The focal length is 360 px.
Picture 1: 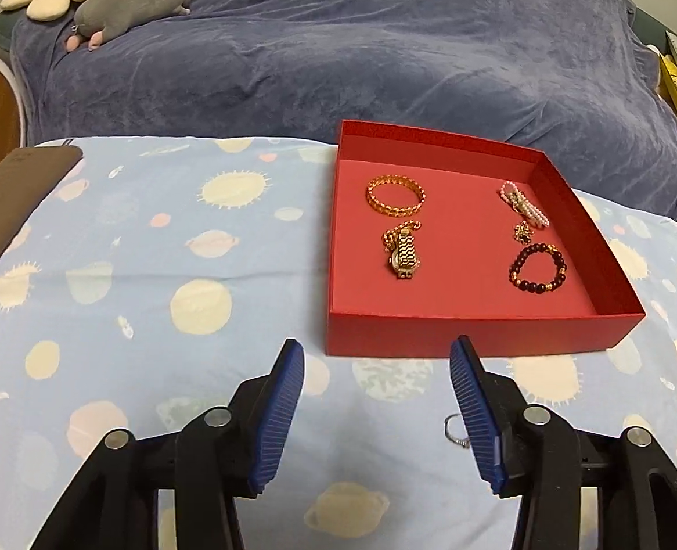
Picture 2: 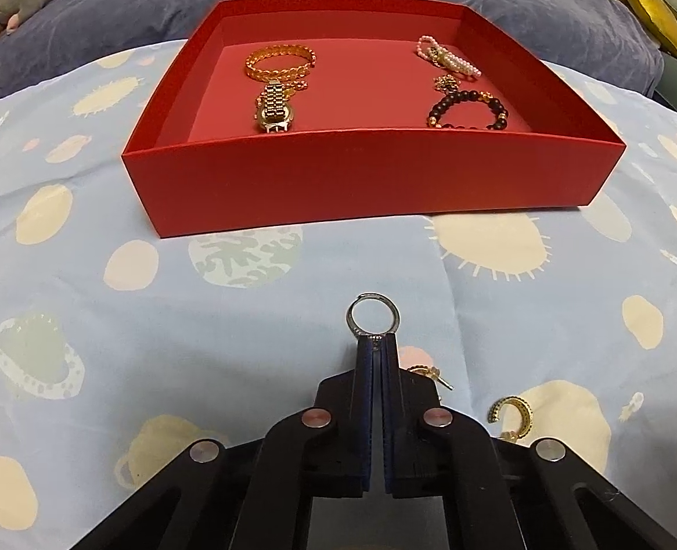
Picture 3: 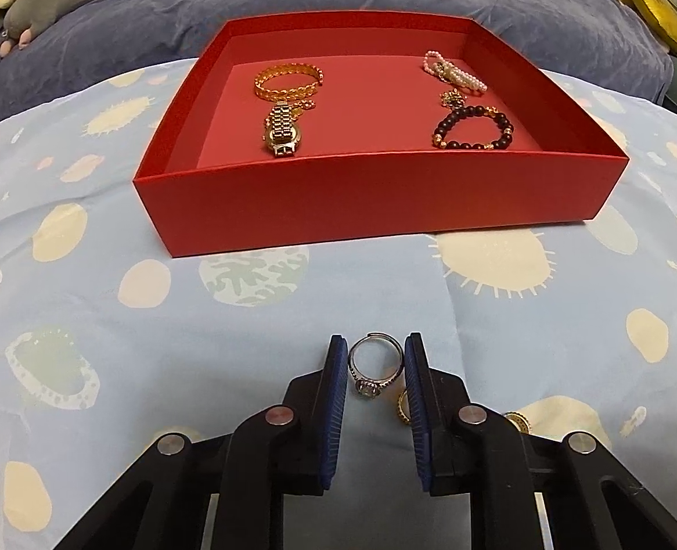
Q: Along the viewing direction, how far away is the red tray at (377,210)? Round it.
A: About 0.15m
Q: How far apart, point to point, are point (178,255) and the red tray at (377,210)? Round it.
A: About 0.10m
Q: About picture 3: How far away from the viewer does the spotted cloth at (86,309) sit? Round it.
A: About 0.14m
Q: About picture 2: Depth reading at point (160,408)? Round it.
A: About 0.11m
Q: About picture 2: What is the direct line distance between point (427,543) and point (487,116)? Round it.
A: About 0.25m
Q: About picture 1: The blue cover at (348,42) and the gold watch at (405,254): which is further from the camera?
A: The blue cover
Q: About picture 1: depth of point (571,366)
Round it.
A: About 0.23m
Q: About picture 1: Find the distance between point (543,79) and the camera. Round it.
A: About 0.77m
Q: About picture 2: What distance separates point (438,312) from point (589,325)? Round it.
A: About 0.08m
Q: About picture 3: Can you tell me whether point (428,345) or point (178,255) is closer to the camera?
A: Point (428,345)
